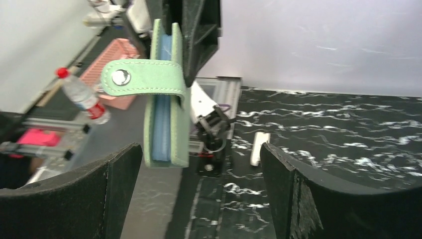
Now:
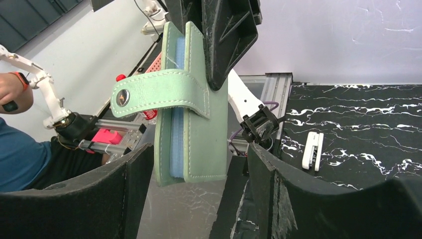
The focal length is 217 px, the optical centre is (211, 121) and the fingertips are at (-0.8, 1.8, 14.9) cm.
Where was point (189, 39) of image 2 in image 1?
[176, 38]
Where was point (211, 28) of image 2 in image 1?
[190, 32]
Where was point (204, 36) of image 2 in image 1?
[183, 38]
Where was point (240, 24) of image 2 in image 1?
[208, 33]
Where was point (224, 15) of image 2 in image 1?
[198, 23]
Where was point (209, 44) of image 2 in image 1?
[188, 46]
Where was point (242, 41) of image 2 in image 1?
[206, 49]
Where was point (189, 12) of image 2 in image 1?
[167, 13]
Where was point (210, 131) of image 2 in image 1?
[184, 122]
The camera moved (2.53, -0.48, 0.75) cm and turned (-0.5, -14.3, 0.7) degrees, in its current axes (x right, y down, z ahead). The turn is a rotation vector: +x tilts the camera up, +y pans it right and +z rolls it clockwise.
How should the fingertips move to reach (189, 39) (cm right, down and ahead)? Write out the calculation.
Same point in image 1: (176, 38)
Lens distortion: small
Without the rotation = (176, 38) rotated by (0.5, 14.3, -0.7) degrees = (229, 37)
Parallax in x = 229 − 189 = 40 px
Pixels from centre = 229 − 211 = 18 px
Depth = (focal length × move right − pixels from centre × move ahead) / parallax = (217 × 2.53 − 18 × 0.75) / 40 = (549.01 − 13.5) / 40 = 535.51 / 40 = 13.4 cm
Right of the camera = (x − centre x) × depth / focal length = (189 − 211) × 13.4 / 217 = -1.4 cm
Down from the camera = (y − centre y) × depth / focal length = (39 − 121) × 13.4 / 217 = -5.1 cm
Offset = (right, down, depth) − fingertips = (-1.4, -5.1, 13.4) − (-0.8, 1.8, 14.9) = (-0.6, -6.9, -1.5) cm
Is that point where the fingertips would close? no
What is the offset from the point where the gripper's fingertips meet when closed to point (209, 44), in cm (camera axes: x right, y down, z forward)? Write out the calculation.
Same point in image 1: (188, 46)
Lens distortion: small
Without the rotation = (188, 46) rotated by (0.5, 14.3, -0.7) degrees = (242, 43)
Parallax in x = 242 − 209 = 33 px
Pixels from centre = 242 − 211 = 31 px
Depth = (focal length × move right − pixels from centre × move ahead) / parallax = (217 × 2.53 − 31 × 0.75) / 33 = (549.01 − 23.25) / 33 = 525.76 / 33 = 15.9 cm
Right of the camera = (x − centre x) × depth / focal length = (209 − 211) × 15.9 / 217 = -0.1 cm
Down from the camera = (y − centre y) × depth / focal length = (44 − 121) × 15.9 / 217 = -5.6 cm
Offset = (right, down, depth) − fingertips = (-0.1, -5.6, 15.9) − (-0.8, 1.8, 14.9) = (0.7, -7.4, 1.0) cm
Is that point where the fingertips would close? no
